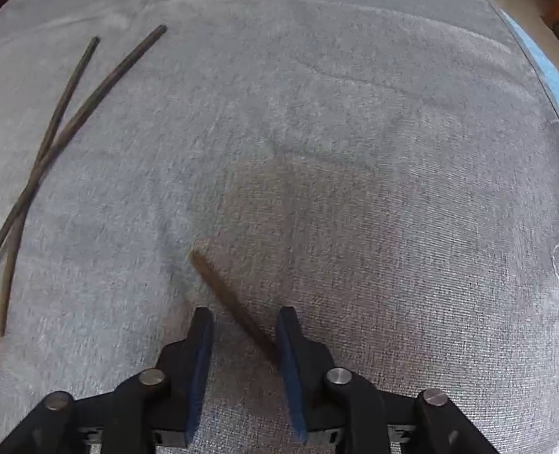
Determine whether the surface at 42,8 or the surface at 353,257 is closer to the camera.
A: the surface at 353,257
B: the surface at 42,8
A: the surface at 353,257
Is the surface at 58,90 set back farther from the camera than the surface at 258,267?
A: Yes
B: No
A: Yes
Is the surface at 396,9 in front of the surface at 489,290, as seen from the camera?
A: Yes
B: No
B: No
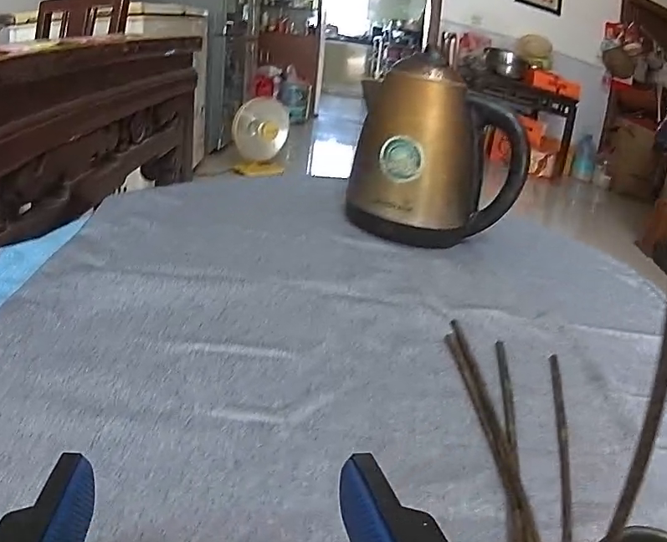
Determine whether the surface at 46,213 or the surface at 182,110 is closer to the camera.
A: the surface at 182,110
B: the surface at 46,213
B: the surface at 46,213
Is the surface at 479,43 set back farther from the camera than the surface at 68,405?
A: No
B: Yes
B: Yes
Is the surface at 587,239 in front of the surface at 62,34, as seen from the camera?
A: No
B: Yes
A: No
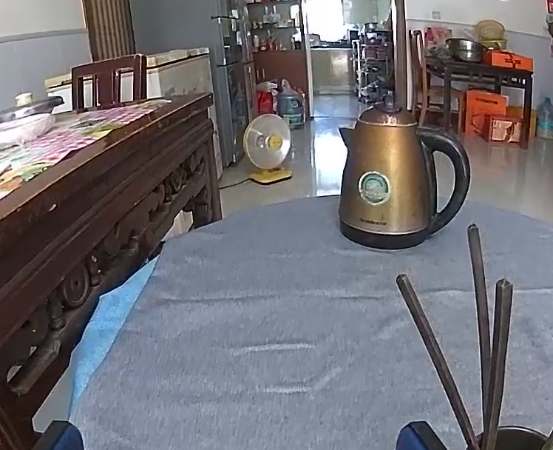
Determine whether the surface at 171,257 or the surface at 330,94 is closer to the camera.
A: the surface at 171,257
B: the surface at 330,94
A: the surface at 171,257
Is the surface at 132,64 set back farther from the camera than the surface at 273,107?
A: Yes
B: No
B: No
Is the surface at 475,356 in front of the surface at 300,85, as seen from the camera?
A: No
B: Yes
B: Yes
